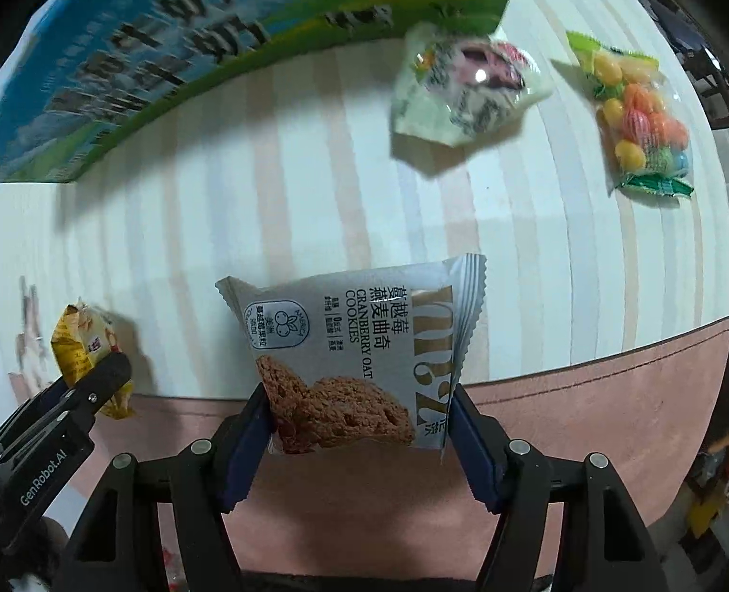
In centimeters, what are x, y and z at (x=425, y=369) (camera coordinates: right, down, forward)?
(2.1, 2.5, 9.8)

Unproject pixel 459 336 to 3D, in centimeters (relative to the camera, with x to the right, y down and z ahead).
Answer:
(3.3, 1.4, 10.0)

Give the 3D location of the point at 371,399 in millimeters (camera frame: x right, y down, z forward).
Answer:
(2, 37, 101)

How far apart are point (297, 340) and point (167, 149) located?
0.124 meters

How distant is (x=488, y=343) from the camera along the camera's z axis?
11.9 centimetres

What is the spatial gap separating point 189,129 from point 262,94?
0.042 m

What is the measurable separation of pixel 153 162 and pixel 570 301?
22.1 centimetres

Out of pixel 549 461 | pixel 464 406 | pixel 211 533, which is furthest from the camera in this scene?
pixel 464 406

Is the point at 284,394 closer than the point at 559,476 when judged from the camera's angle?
No

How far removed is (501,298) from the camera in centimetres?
11.5

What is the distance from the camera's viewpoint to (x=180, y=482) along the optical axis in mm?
52

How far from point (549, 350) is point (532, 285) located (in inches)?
1.31

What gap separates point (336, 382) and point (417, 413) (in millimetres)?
32

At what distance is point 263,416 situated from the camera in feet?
0.315

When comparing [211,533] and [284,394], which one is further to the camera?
[284,394]

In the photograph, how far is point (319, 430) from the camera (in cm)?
10.4

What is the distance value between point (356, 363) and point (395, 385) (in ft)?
0.052

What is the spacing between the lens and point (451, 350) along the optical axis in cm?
9.7

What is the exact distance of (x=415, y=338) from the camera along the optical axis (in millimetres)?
96

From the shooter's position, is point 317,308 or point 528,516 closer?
point 528,516

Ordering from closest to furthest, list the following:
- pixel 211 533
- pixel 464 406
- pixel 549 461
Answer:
pixel 211 533, pixel 549 461, pixel 464 406

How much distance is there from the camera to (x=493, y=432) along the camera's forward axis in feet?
0.261

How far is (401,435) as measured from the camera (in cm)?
10.4
